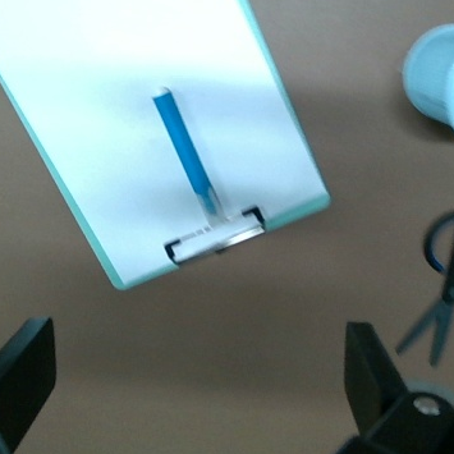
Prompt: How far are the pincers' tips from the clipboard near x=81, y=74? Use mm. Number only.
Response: 315

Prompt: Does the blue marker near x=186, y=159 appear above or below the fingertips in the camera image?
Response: above

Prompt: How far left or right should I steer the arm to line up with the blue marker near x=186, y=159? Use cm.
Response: left by 3.1

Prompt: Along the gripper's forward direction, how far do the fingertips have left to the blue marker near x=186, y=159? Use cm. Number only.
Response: 27.1

